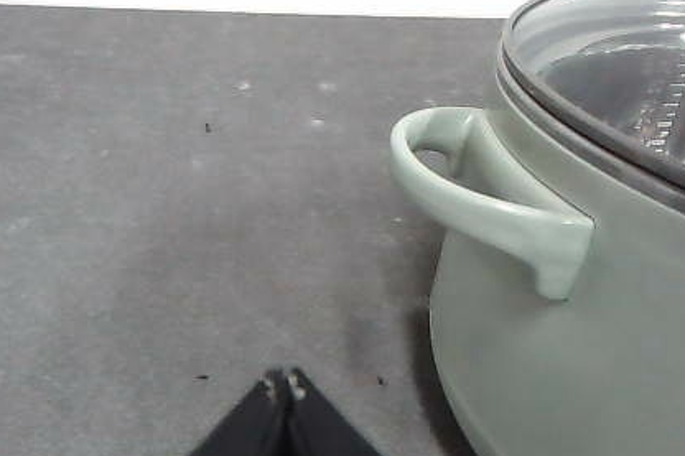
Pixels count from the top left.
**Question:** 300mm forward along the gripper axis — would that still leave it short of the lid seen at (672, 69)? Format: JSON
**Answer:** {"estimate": false}

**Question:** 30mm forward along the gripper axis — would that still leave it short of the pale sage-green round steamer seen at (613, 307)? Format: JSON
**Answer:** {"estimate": true}

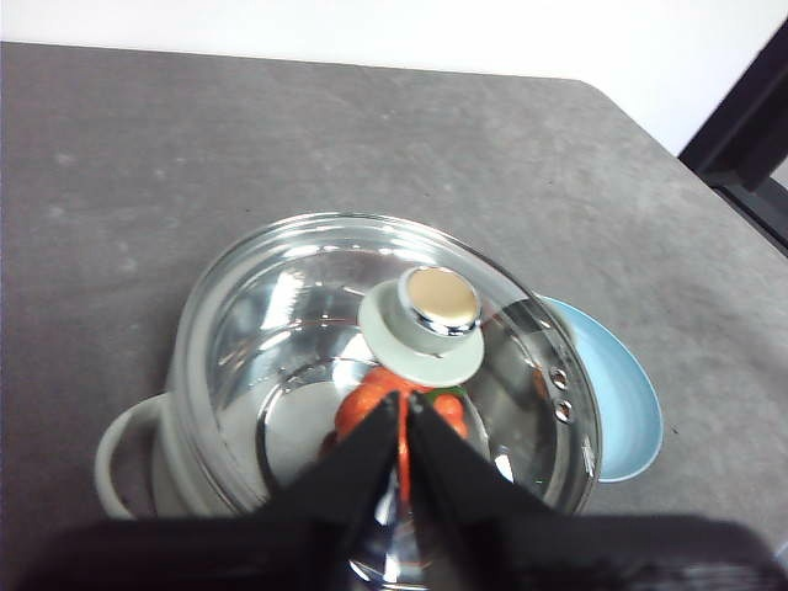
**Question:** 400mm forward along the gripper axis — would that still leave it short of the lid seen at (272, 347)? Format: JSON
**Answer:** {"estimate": false}

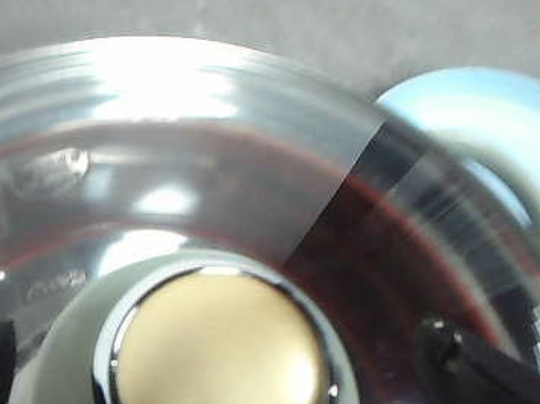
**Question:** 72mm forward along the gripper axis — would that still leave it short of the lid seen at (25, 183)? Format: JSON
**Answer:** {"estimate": true}

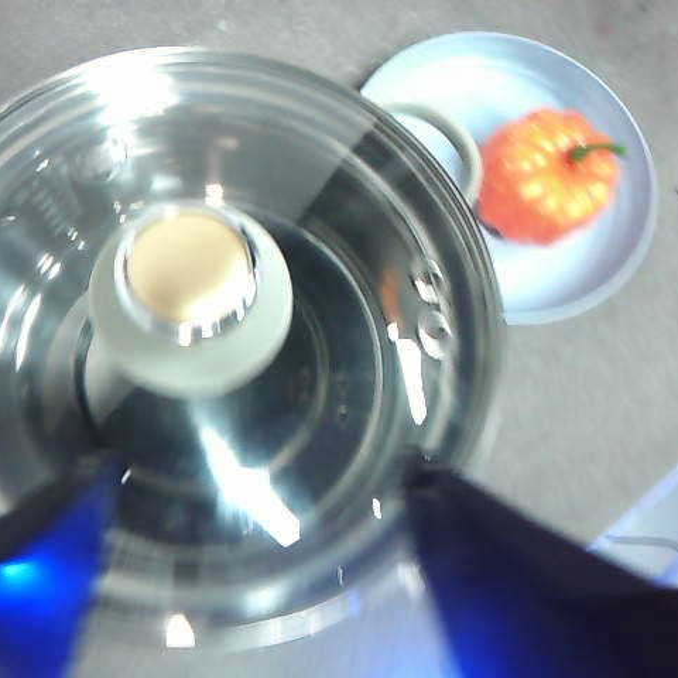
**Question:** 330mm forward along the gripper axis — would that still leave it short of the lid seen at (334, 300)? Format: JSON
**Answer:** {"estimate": false}

